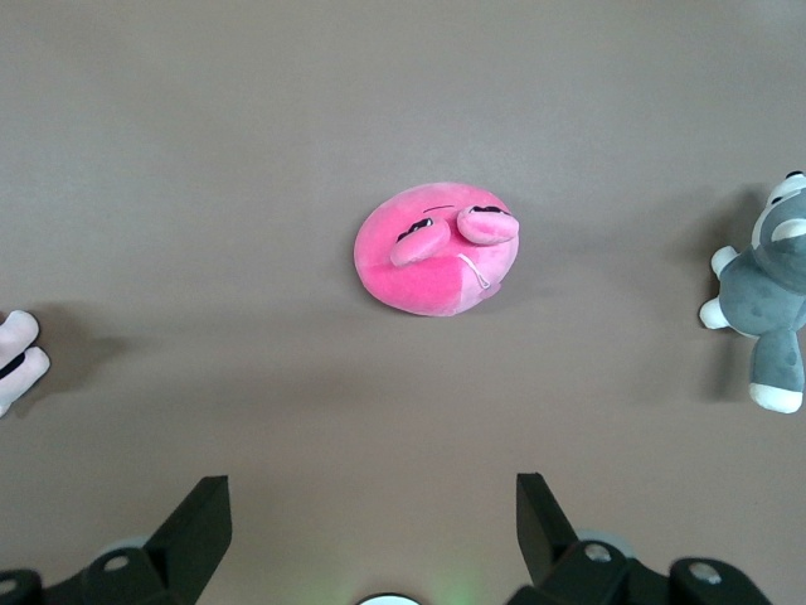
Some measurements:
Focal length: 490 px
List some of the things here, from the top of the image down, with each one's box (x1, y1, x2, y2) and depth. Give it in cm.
- gray plush toy: [700, 171, 806, 413], 57.1 cm
- pink plush toy: [354, 183, 519, 316], 51.1 cm
- white plush toy: [0, 310, 50, 417], 61.9 cm

